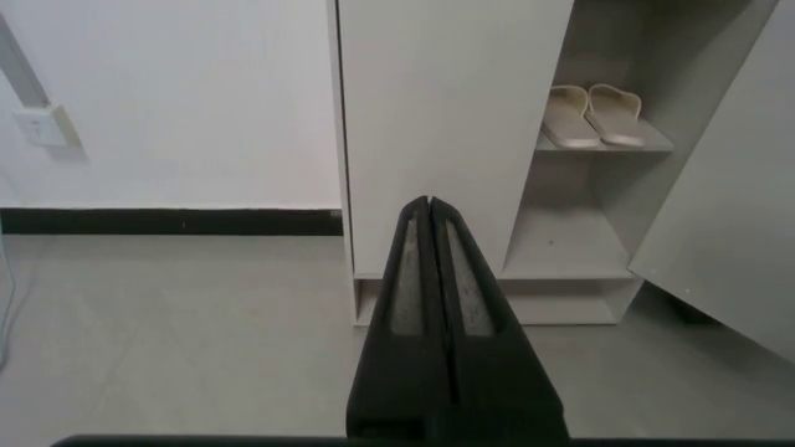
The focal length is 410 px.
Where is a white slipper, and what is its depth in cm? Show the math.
Pixel: (614, 104)
Edge pixels: (585, 114), (639, 114)
Apparent size = 639 - 585 = 54 px
Actual size ~ 8.9 cm
Depth = focal length * actual size / apparent size = 410 * 8.9 / 54 = 67.6 cm
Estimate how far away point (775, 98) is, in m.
0.501
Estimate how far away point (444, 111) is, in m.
0.514
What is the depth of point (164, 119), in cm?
81.0
